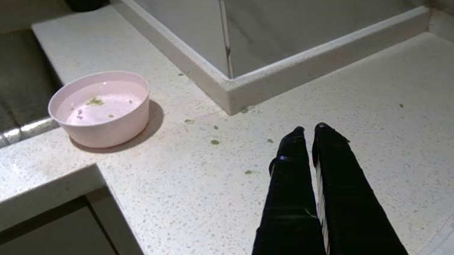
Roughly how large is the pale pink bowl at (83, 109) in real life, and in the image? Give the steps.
True size ≈ 12.8 cm
Edge pixels: (48, 109), (148, 109)
Size in pixels = 148 − 48 = 100 px
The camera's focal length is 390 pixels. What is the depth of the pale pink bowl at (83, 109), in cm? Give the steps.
Distance from the camera = focal length × true size / size in pixels = 390 × 12.8 / 100 = 49.9 cm
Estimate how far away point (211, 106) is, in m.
0.541
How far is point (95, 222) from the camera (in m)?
0.531
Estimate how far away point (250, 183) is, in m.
0.432
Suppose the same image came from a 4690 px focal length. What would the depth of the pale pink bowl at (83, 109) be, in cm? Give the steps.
Distance from the camera = focal length × true size / size in pixels = 4690 × 12.8 / 100 = 600.3 cm
